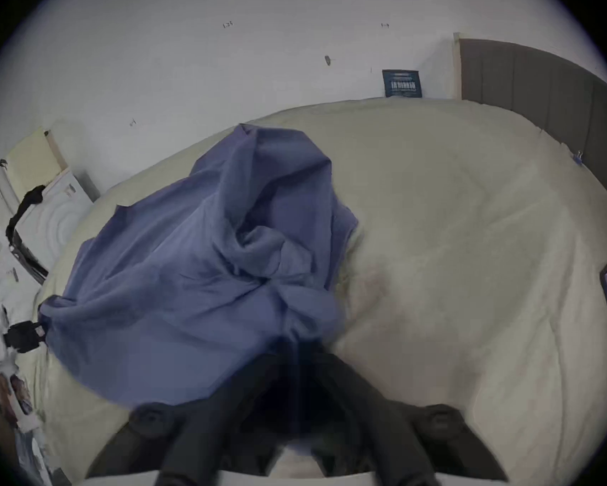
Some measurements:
In camera coordinates, pixel (363,185) has a depth of 20.6cm.
In camera coordinates, pixel (344,290) has a depth of 13.0cm.
In camera coordinates, pixel (472,310) has a depth of 9.8cm.
In camera coordinates, pixel (457,369) has a depth of 7.7cm.
In camera coordinates, pixel (353,86) has a depth of 66.1cm.
In camera coordinates, pixel (174,133) has a depth of 75.1cm.
